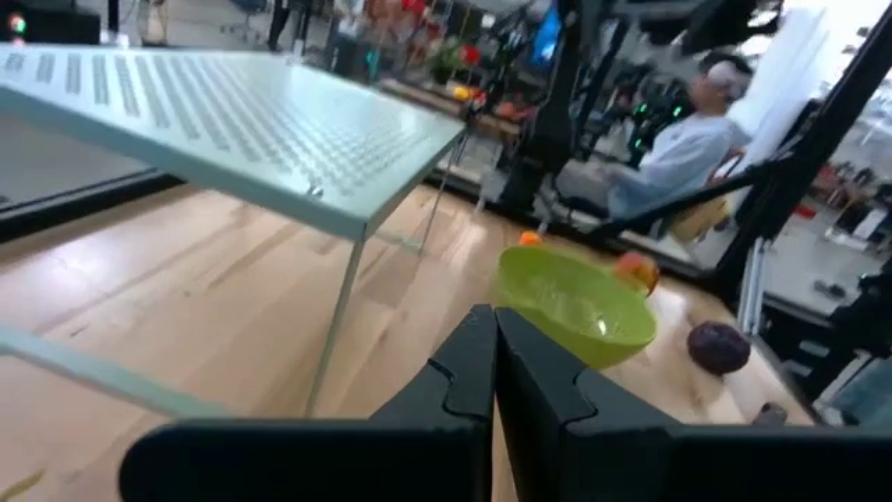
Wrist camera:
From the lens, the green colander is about 45 centimeters away.
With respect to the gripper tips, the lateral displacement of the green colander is 12 centimeters to the right.
